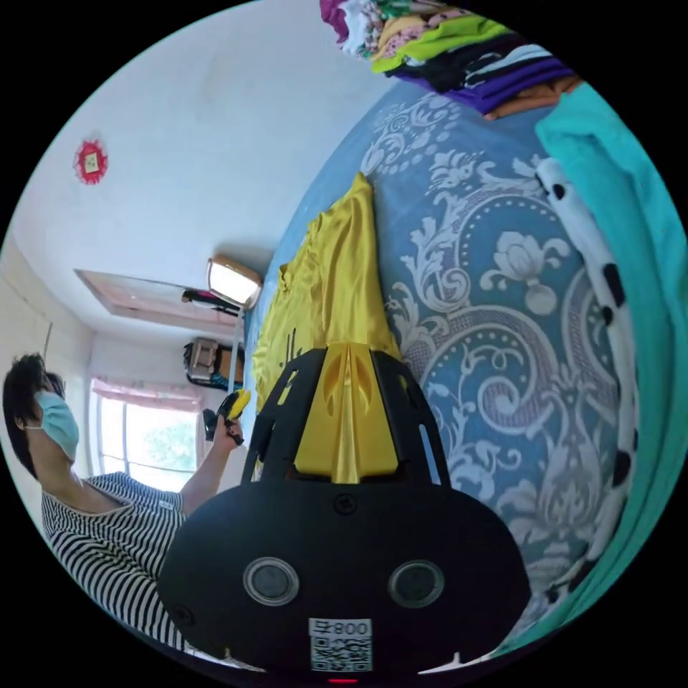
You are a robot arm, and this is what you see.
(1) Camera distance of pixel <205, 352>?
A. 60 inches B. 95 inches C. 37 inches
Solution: B
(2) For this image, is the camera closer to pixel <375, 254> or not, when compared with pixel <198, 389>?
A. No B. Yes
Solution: B
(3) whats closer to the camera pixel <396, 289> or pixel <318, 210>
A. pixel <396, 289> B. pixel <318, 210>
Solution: A
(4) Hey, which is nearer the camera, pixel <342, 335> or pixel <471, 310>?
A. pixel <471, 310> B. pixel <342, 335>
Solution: A
